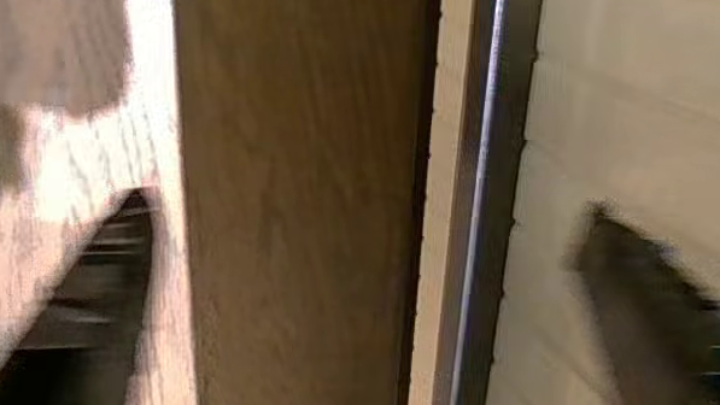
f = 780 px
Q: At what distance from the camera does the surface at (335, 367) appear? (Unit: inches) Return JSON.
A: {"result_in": 21.4}
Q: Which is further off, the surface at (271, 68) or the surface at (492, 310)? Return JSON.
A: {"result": "surface at (271, 68)"}
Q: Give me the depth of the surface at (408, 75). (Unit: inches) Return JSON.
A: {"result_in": 18.8}
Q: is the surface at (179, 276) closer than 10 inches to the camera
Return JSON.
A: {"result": false}
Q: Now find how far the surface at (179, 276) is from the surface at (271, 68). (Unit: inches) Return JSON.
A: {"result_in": 5.4}
